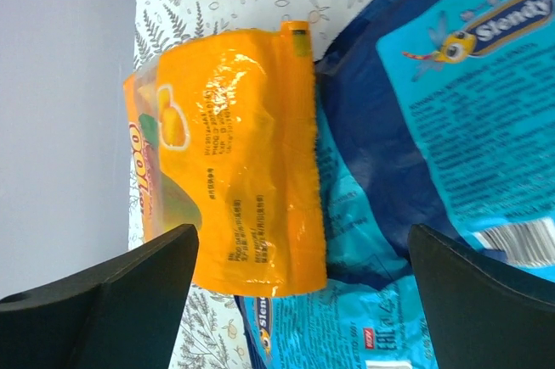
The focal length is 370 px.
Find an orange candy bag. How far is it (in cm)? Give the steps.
Pixel: (219, 100)
Opposite edges: (214, 36), (243, 296)
Span in the image = √((243 - 214)² + (296 - 36)²) = 262 px
True span ≈ 12.3 cm
Distance from the camera = focal length · true span / span in the image = 370 · 12.3 / 262 = 17.4 cm
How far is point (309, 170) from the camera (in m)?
0.18
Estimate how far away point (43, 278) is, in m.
0.37
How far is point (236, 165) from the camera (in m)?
0.17
